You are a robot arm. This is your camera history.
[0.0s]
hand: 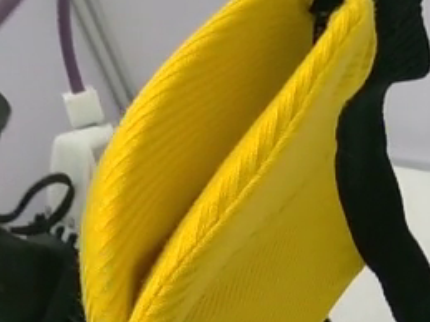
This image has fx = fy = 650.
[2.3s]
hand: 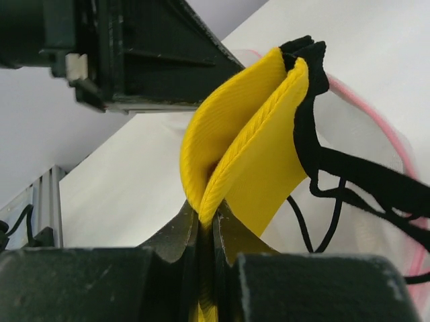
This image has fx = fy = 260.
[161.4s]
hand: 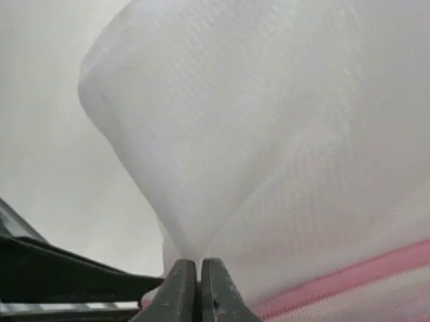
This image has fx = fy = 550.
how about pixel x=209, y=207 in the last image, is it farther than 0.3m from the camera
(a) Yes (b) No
b
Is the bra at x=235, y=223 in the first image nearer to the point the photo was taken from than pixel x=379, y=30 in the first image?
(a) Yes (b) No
a
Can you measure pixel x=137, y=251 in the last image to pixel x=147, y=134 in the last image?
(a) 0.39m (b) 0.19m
b
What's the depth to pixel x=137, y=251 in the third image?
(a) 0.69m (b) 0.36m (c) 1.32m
b
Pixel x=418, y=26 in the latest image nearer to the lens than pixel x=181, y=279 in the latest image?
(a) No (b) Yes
a
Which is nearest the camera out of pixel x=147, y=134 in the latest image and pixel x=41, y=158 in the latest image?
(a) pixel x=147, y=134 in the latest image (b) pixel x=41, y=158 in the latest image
a
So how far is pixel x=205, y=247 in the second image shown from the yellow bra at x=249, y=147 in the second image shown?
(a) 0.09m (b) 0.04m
b
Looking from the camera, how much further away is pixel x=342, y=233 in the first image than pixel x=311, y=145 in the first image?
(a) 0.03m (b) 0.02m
a
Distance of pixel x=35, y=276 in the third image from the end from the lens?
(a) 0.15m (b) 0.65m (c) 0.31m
c
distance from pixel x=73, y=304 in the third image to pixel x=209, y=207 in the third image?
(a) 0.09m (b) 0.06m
b
